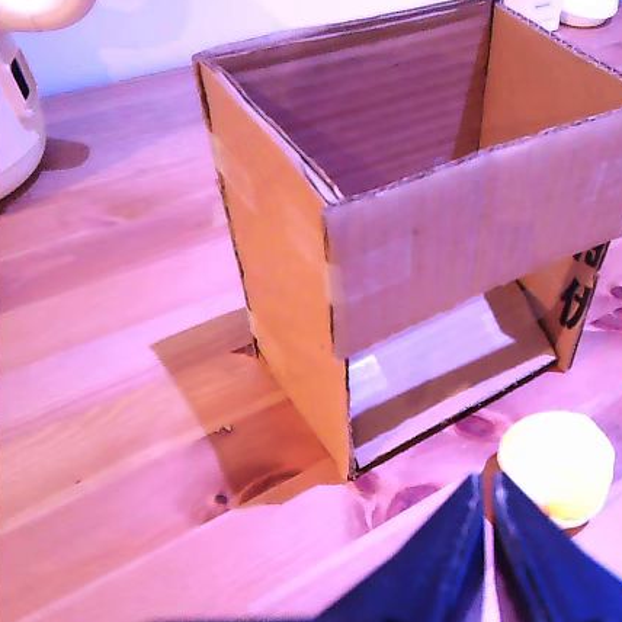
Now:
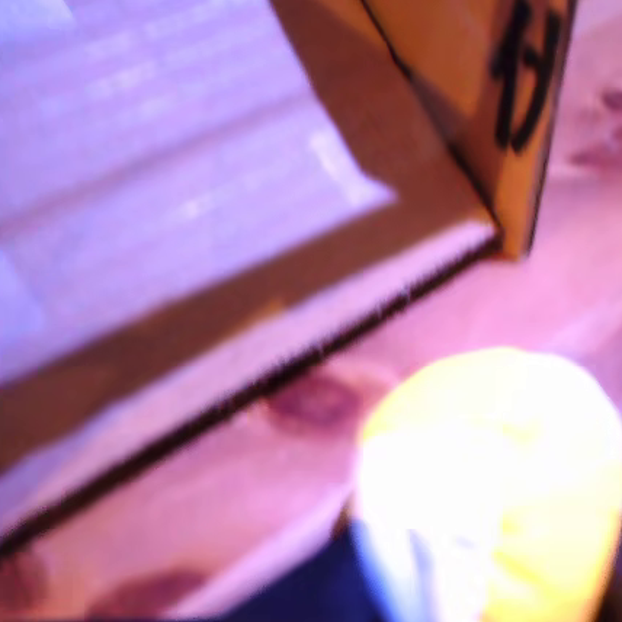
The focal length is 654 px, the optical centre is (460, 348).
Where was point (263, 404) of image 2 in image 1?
[453, 424]
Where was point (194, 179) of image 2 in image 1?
[437, 330]
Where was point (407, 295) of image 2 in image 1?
[515, 383]
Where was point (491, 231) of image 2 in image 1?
[554, 358]
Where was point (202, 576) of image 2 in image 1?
[437, 488]
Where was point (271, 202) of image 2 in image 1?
[465, 341]
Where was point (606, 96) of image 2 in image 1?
[612, 289]
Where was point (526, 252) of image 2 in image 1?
[569, 368]
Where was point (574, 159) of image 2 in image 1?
[595, 323]
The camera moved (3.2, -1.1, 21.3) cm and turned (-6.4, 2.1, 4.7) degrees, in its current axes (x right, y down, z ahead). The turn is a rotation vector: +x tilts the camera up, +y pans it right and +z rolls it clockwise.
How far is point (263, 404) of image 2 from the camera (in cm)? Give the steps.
In image 1: (453, 424)
Lens distortion: small
Corrected for the turn = (453, 424) rotated by (6.4, -2.1, -4.7) degrees = (432, 352)
Parallax in x = 432 - 263 = 169 px
Pixels from centre = 432 - 460 = -28 px
Depth = (focal length · move right - pixels from centre · move ahead) / parallax = (654 · 3.2 - (-28) · 21.3) / 169 = (2092.8 - (-596.4)) / 169 = 2689.2 / 169 = 15.9 cm
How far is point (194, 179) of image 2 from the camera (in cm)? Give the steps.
In image 1: (437, 330)
Lens distortion: small
Corrected for the turn = (437, 330) rotated by (6.4, -2.1, -4.7) degrees = (408, 259)
Parallax in x = 408 - 194 = 214 px
Pixels from centre = 408 - 460 = -52 px
Depth = (focal length · move right - pixels from centre · move ahead) / parallax = (654 · 3.2 - (-52) · 21.3) / 214 = (2092.8 - (-1107.6)) / 214 = 3200.4 / 214 = 15.0 cm
